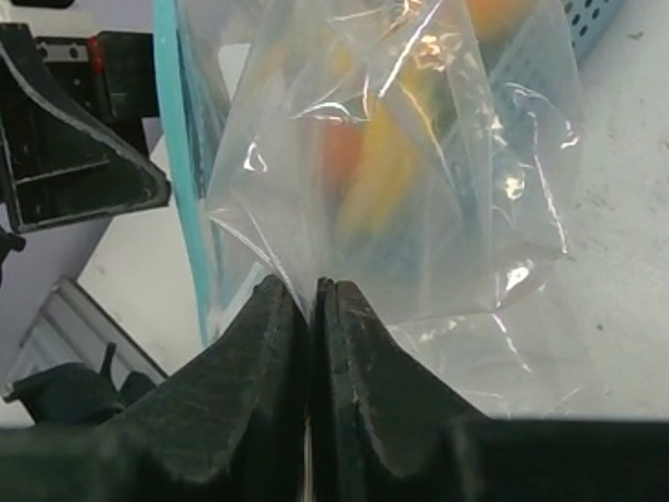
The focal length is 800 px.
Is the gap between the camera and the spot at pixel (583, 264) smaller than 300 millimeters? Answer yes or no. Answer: No.
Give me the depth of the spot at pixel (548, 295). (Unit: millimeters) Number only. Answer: 537
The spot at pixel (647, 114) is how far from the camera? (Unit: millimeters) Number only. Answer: 536
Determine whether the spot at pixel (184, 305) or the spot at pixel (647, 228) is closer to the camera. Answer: spot at pixel (647, 228)
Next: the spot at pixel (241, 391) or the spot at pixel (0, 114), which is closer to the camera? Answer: spot at pixel (241, 391)
